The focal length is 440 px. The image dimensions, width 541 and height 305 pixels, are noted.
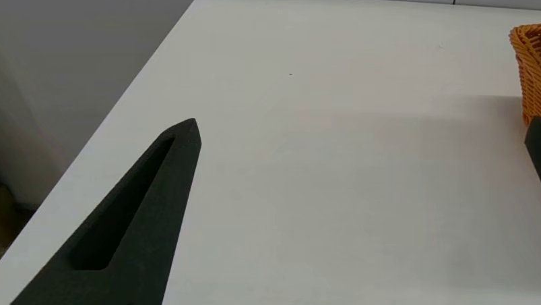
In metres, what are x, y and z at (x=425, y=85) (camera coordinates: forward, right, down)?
(0.503, 0.187, -0.081)

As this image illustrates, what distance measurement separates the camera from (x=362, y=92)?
1.625 ft

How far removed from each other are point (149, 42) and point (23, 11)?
217 mm

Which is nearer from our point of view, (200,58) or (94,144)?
(94,144)

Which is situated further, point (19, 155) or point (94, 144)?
point (19, 155)

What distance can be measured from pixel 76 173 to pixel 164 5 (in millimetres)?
461

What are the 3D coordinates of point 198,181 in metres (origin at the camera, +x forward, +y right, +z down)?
(0.393, -0.061, 0.025)

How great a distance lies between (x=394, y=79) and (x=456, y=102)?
0.262 ft

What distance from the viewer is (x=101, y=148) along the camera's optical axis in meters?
0.430

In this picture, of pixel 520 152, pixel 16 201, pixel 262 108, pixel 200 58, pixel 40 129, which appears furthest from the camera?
pixel 16 201

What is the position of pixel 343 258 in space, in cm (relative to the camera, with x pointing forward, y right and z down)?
(32.5, 5.6, 8.0)

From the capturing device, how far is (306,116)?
0.463 m

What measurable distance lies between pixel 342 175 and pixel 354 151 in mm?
36

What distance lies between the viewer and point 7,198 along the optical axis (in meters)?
1.277

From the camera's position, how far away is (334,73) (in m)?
0.525

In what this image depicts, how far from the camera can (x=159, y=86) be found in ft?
1.684

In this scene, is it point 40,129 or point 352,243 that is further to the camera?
point 40,129

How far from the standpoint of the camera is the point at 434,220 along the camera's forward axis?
34.6 centimetres

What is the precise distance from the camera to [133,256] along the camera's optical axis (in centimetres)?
8.3

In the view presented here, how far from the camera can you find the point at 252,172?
1.315 ft

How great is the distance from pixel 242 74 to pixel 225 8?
19.4 centimetres

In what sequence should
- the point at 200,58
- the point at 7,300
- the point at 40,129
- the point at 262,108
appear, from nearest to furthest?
1. the point at 7,300
2. the point at 262,108
3. the point at 200,58
4. the point at 40,129

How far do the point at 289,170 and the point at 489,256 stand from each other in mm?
185
